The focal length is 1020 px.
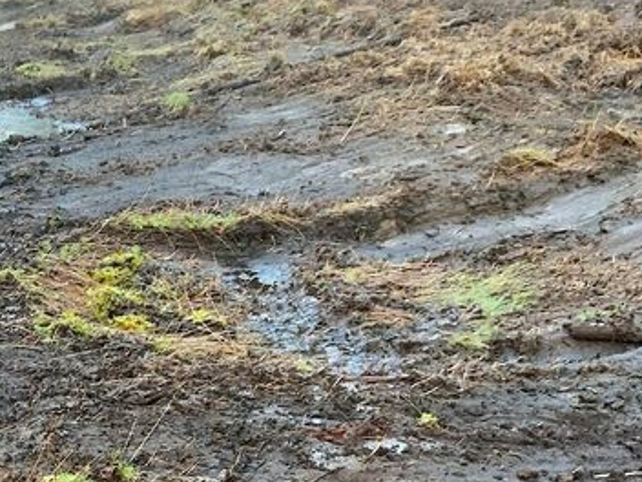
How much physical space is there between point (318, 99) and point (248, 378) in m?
5.25

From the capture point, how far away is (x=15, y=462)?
12.8 feet

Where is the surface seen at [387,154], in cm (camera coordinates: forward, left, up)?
(790, -50, 66)

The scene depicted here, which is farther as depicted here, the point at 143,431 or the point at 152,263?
the point at 152,263

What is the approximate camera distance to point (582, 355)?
4816 millimetres

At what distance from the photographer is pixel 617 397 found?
432 cm

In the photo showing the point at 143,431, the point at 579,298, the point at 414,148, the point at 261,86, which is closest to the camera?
the point at 143,431

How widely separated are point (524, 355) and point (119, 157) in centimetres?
543

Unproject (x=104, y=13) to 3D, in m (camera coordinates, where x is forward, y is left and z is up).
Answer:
(18.16, 3.91, 4.13)

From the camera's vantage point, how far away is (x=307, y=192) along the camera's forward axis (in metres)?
7.63

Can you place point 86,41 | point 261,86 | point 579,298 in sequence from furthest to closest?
point 86,41 > point 261,86 > point 579,298

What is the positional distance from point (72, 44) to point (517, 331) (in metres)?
12.4

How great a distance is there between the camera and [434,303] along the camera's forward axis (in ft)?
18.6

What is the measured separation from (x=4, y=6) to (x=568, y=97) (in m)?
16.8

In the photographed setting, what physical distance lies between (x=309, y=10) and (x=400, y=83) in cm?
424

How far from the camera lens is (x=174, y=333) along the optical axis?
5384 mm

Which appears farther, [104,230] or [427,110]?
[427,110]

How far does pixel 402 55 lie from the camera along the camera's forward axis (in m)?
9.87

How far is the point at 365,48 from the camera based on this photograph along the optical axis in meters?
10.6

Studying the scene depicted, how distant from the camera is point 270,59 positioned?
438 inches

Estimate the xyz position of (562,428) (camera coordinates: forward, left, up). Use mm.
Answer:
(4141, -933, -727)

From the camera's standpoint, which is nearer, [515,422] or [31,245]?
[515,422]

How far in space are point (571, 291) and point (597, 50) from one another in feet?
13.2
